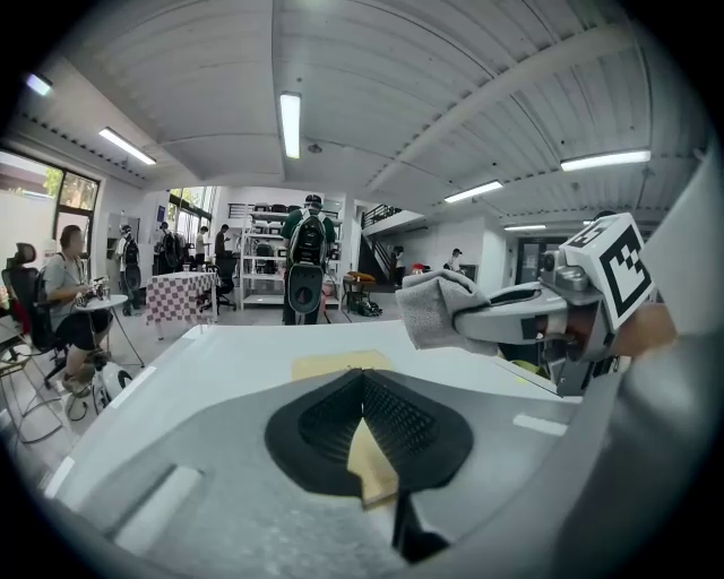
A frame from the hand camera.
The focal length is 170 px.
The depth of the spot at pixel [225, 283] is 281.2 centimetres.
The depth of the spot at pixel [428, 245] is 586.5 centimetres.
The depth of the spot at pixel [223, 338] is 37.8 centimetres.
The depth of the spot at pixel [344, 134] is 208.1 centimetres.
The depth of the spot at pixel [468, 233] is 472.0 centimetres.
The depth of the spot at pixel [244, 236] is 285.5 centimetres.
